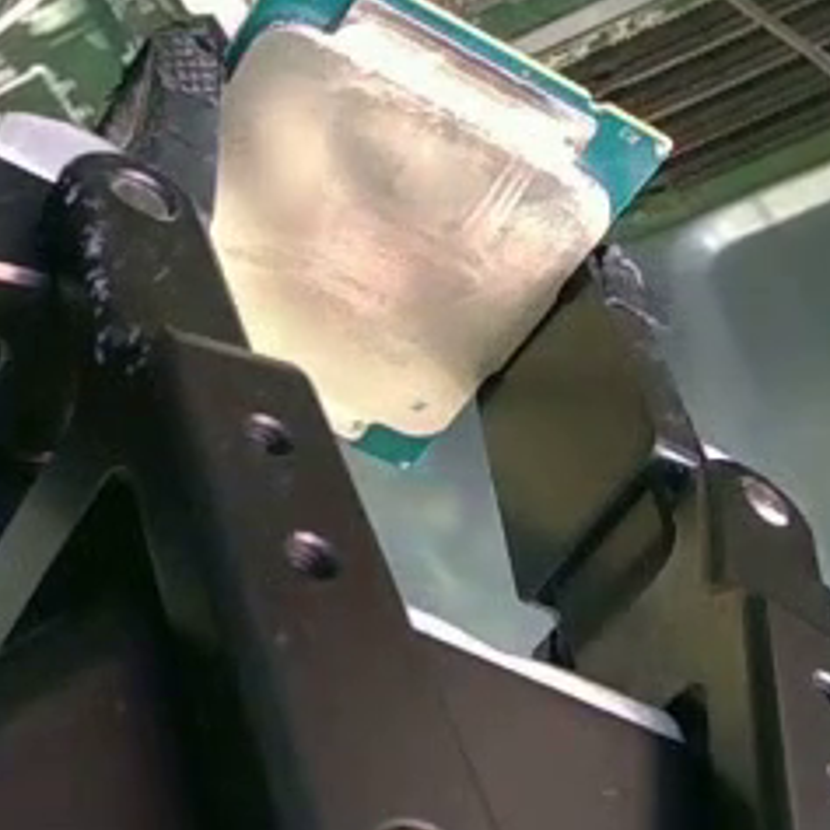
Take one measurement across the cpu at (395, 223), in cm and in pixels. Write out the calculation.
Real size ≈ 4.0 cm
Edges: (222, 125), (545, 309)
Size in pixels = sqrt((545 - 222)^2 + (309 - 125)^2) = 372 px
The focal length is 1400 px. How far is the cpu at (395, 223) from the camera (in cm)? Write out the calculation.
Distance from the camera = focal length * real size / size in pixels = 1400 * 4.0 / 372 = 15.1 cm
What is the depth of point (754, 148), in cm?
29.4
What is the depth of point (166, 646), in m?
0.077
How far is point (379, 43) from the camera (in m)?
0.134
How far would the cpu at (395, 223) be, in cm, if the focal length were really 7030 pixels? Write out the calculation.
Distance from the camera = focal length * real size / size in pixels = 7030 * 4.0 / 372 = 75.6 cm
